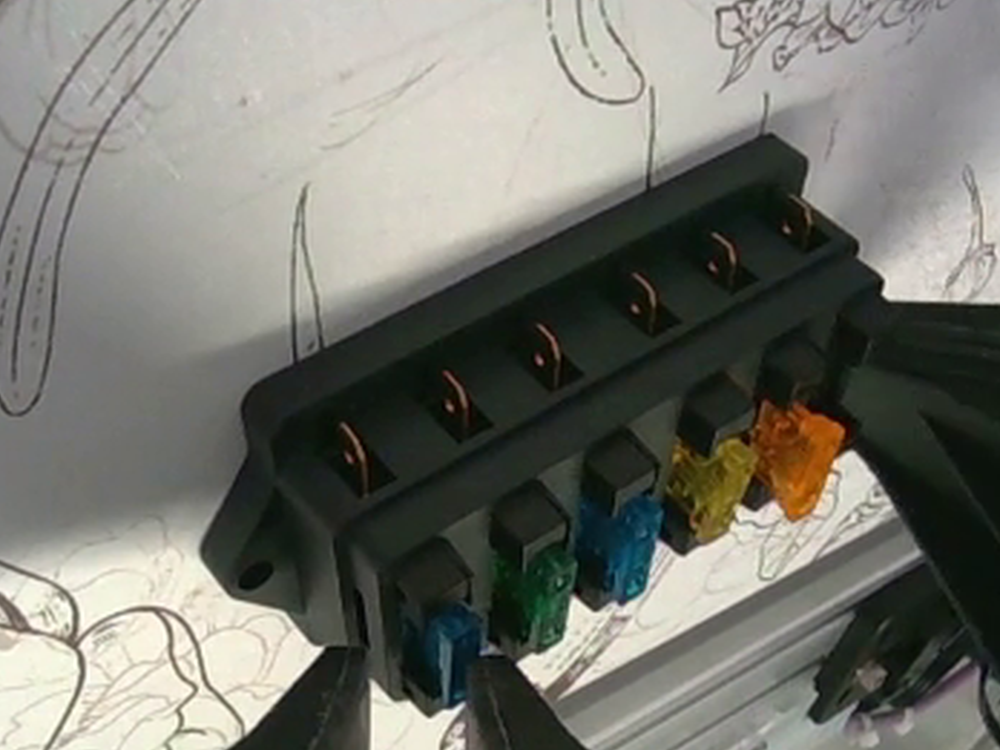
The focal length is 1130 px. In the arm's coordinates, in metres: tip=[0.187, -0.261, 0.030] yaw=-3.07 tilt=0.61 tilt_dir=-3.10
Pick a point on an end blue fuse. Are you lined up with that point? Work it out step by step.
End blue fuse: pixel (443, 647)
Where the gripper would land if lowered vertically: (335, 622)
Gap right in the picture ≈ 0.006 m
Gap up in the picture ≈ 0.011 m (as if seen from straight overhead; perspective puts the point's pixel below the landing spot)
Picture right, in the arm's axes = (cos(yaw), sin(yaw)) = (cos(-3.07), sin(-3.07)) = (-0.997, -0.072)
Picture up, in the arm's axes = (-sin(yaw), cos(yaw)) = (0.072, -0.997)
Move = gap right × picture right + gap up × picture up = 0.006 × (-0.997, -0.072) + 0.011 × (0.072, -0.997) = (-0.005, -0.011) m
Goal = tip + move = (0.187, -0.261) + (-0.005, -0.011) = (0.182, -0.272) m
Distance to move = √((-0.005)² + (-0.011)²) = 0.012 m
Lined up (within 0.02 m)? 0.012 < 0.02, so yes
